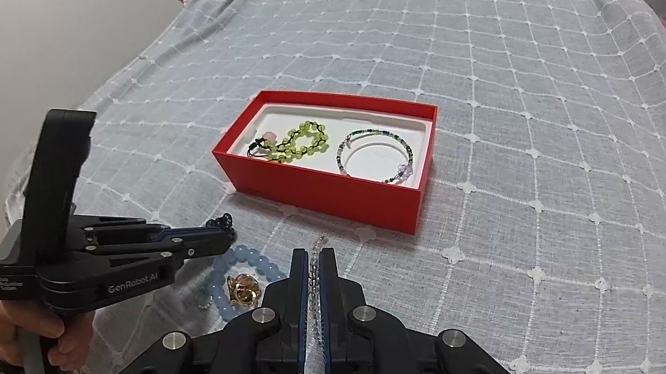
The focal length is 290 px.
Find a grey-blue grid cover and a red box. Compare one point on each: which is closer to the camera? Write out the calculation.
Grey-blue grid cover: at (511, 101), depth: about 29.9 cm
Red box: at (323, 195), depth: about 22.3 cm
Compare the depths: 22.3 < 29.9
Closer to the camera: red box
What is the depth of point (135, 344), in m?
0.18
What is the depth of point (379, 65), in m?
0.40
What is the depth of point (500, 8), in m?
0.45
